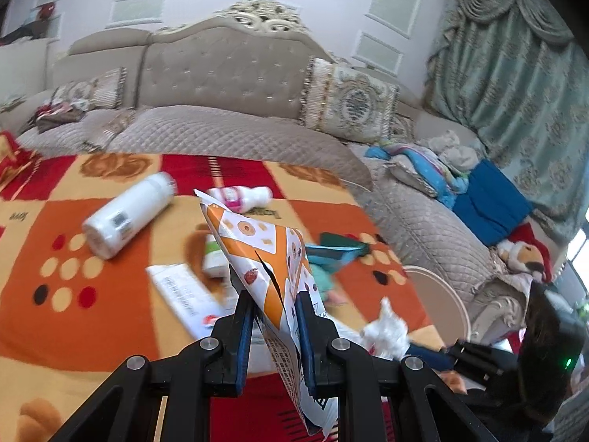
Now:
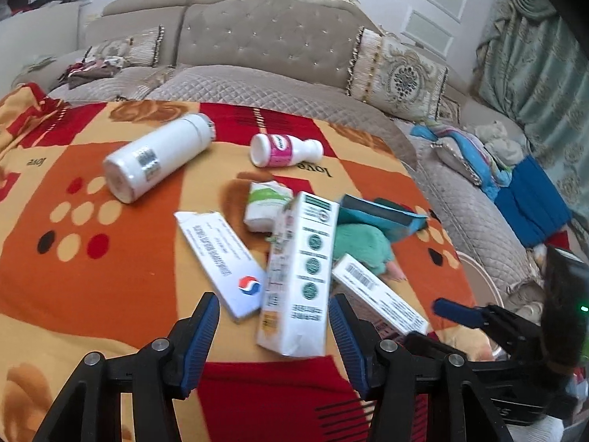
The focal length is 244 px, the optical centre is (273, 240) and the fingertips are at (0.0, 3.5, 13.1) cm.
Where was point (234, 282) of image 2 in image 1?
[199, 320]
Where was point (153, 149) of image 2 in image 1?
[124, 211]
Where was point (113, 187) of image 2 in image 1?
[93, 245]
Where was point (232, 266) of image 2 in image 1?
[198, 308]
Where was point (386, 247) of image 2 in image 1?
[324, 279]
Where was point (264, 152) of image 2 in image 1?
[217, 205]
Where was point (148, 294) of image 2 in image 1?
[134, 335]
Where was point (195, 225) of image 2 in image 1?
[165, 276]
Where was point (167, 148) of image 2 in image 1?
[136, 209]
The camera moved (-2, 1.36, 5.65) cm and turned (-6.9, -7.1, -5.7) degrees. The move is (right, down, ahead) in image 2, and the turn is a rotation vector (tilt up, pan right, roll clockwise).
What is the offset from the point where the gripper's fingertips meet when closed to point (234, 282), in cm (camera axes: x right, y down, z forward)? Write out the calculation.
Match in image 1: (199, 320)
Lens distortion: small
Corrected for the turn = (199, 320) rotated by (6.9, 7.1, 5.7) degrees = (227, 281)
Disparity in x = 227 - 234 = -7 px, too small to triangulate
Depth by eye ≈ 20.1 cm
Right of the camera = (x - centre x) · depth / focal length = (234 - 273) · 20.1 / 244 = -3.2 cm
Down from the camera = (y - centre y) · depth / focal length = (282 - 240) · 20.1 / 244 = 3.5 cm
From the fingertips = (right, down, depth) - fingertips = (-3.2, 3.5, 20.1) - (0.0, 3.5, 13.1) = (-3.2, 0.0, 7.0) cm
Is that point where the fingertips would close? no
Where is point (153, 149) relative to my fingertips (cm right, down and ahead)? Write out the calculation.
Match in image 1: (124, 211)
Lens distortion: too large to triangulate
Depth by eye ≈ 24.4 cm
Right of the camera ≈ -14.0 cm
Down from the camera ≈ -10.6 cm
From the fingertips = (right, down, depth) - fingertips = (-14.0, -10.6, 24.4) - (0.0, 3.5, 13.1) = (-14.0, -14.1, 11.3) cm
Is that point where the fingertips would close? no
